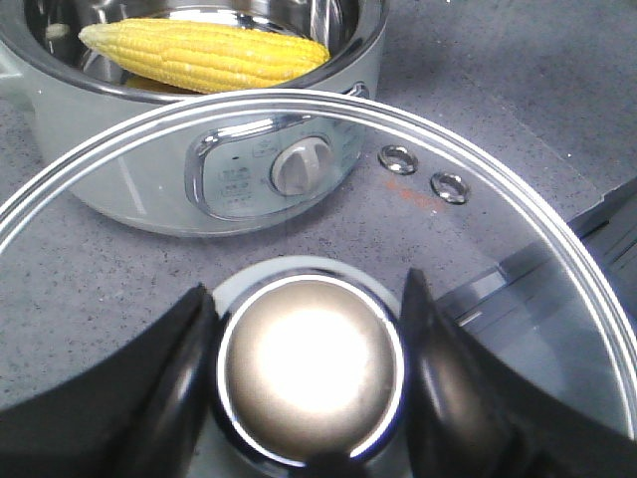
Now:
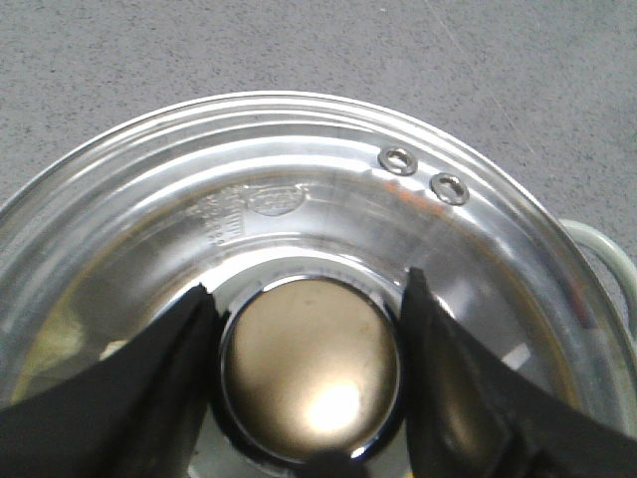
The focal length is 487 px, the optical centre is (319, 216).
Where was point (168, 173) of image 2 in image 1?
out of view
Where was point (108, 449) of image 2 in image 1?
on the gripper
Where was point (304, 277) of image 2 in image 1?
moved
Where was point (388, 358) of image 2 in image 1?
moved
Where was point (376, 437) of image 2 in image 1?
moved
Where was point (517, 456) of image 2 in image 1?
on the gripper
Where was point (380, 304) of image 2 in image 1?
moved
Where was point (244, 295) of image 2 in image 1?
moved
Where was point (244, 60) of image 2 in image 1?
out of view
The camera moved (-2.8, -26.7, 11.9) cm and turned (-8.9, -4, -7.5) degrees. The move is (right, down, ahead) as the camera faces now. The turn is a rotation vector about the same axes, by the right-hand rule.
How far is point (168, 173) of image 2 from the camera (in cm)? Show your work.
Match in image 1: out of view, so can't triangulate
Estimated depth ≈ 17.4 cm
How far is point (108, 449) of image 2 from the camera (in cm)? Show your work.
Match in image 1: it moves with the camera, so can't triangulate
Estimated depth ≈ 6.3 cm
